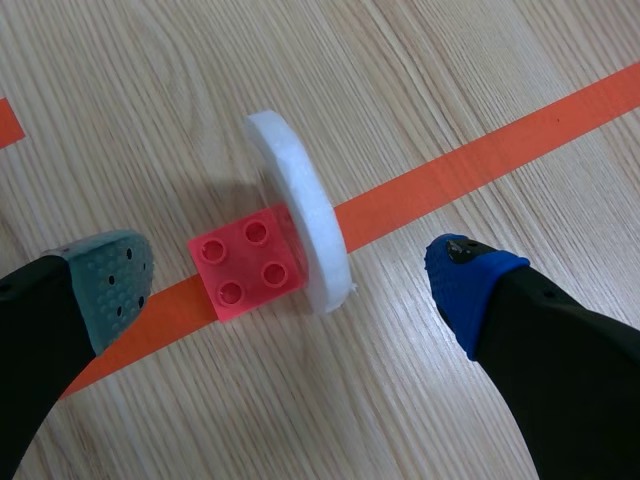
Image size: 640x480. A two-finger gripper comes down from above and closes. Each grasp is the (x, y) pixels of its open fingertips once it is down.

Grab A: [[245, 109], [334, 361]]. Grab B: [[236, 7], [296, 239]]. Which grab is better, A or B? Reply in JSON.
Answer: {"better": "A", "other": "finger_hits_object"}

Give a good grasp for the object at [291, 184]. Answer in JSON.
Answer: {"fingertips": [[245, 246], [349, 204]]}

